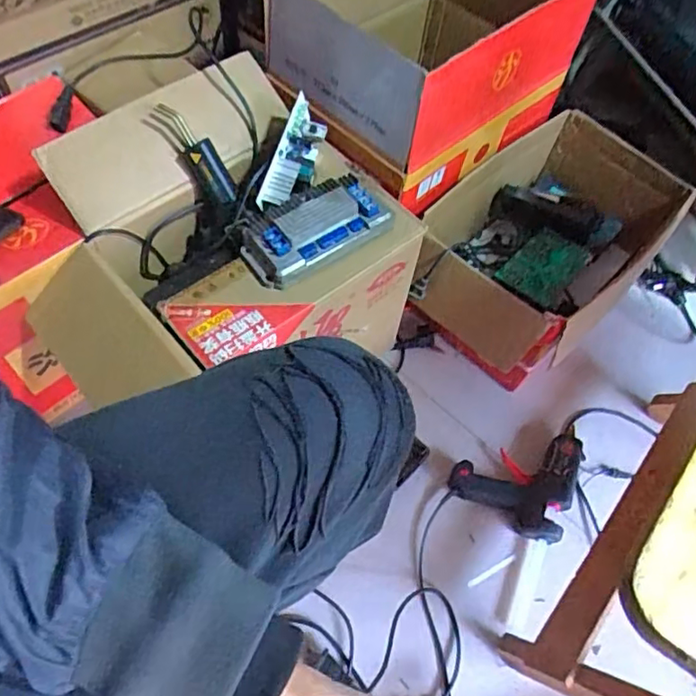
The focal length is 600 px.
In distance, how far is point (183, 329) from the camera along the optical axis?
2.090 feet

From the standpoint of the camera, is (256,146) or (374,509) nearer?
(374,509)

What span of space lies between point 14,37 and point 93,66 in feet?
0.325

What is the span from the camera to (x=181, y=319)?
64.7cm

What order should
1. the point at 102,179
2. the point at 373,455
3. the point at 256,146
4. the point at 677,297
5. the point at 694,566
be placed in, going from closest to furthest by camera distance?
the point at 694,566 → the point at 373,455 → the point at 102,179 → the point at 256,146 → the point at 677,297

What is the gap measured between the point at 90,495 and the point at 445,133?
2.298 feet

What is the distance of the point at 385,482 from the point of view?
1.261ft

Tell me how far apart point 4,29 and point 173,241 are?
1.082ft

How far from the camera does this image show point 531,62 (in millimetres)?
821

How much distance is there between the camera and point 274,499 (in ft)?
1.142

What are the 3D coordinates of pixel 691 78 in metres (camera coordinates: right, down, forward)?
(0.632, -0.496, 1.128)

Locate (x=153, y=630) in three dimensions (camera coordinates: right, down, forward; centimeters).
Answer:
(-8.8, 12.7, 27.0)

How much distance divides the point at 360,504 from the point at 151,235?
0.498 meters

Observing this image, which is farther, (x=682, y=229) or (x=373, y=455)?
(x=682, y=229)

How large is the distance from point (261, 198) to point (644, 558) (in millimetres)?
567

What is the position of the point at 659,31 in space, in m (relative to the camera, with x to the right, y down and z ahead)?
(0.554, -0.563, 1.091)

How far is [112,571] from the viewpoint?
27.1cm

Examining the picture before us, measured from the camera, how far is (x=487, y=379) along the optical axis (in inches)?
36.91

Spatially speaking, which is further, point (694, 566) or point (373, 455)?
point (373, 455)

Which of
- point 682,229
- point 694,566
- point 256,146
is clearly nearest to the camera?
point 694,566

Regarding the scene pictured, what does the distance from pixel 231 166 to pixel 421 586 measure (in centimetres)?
58.8

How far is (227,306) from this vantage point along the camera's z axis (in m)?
0.655

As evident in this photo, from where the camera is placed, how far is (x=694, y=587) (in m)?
0.275
